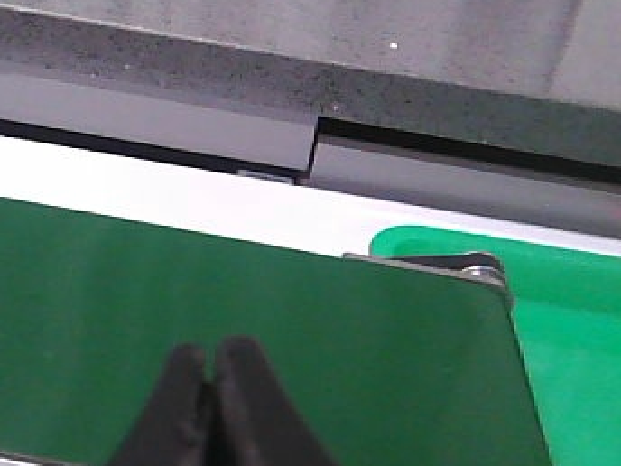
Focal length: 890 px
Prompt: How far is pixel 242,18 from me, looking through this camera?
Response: The depth is 607 millimetres.

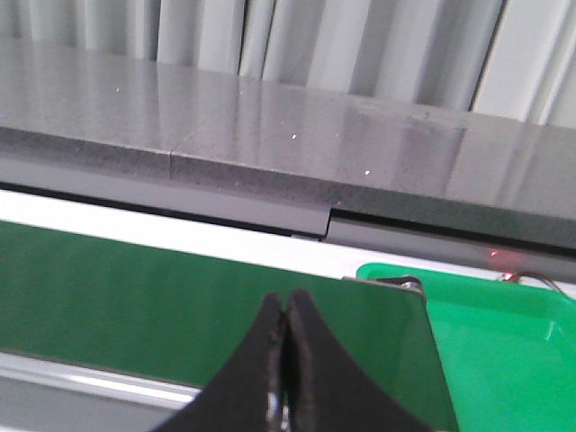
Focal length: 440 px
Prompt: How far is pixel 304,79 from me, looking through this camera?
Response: The depth is 1175 millimetres.

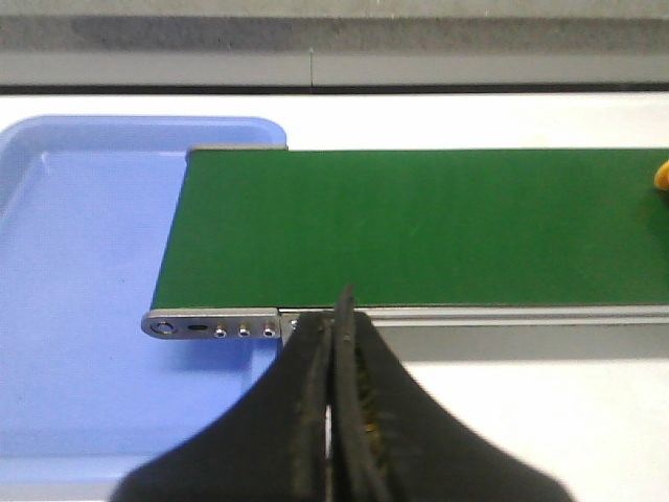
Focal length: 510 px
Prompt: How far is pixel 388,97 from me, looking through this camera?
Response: The depth is 578 millimetres.

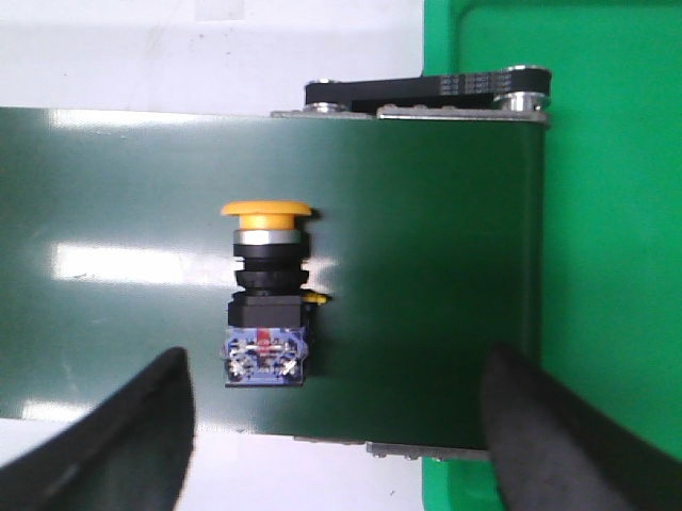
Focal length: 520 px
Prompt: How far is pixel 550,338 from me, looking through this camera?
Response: The depth is 302 millimetres.

